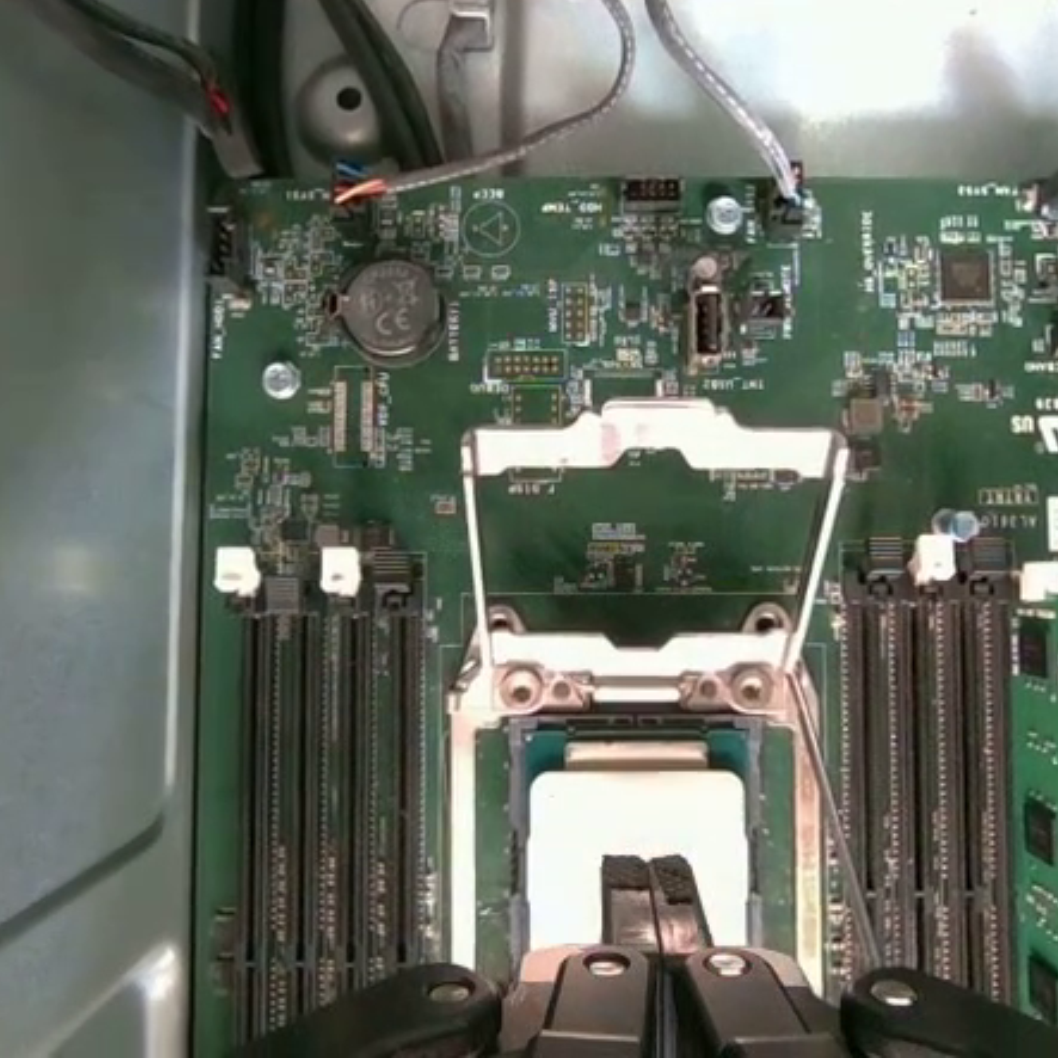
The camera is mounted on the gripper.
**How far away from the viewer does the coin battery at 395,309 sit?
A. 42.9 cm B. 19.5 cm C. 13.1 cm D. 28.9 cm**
B.

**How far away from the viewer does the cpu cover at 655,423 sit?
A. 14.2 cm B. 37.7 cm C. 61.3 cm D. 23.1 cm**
A.

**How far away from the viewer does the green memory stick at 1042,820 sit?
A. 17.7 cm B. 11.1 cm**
A.

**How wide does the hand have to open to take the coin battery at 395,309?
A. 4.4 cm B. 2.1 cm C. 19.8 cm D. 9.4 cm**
B.

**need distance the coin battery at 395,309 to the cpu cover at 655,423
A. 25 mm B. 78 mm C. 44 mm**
B.

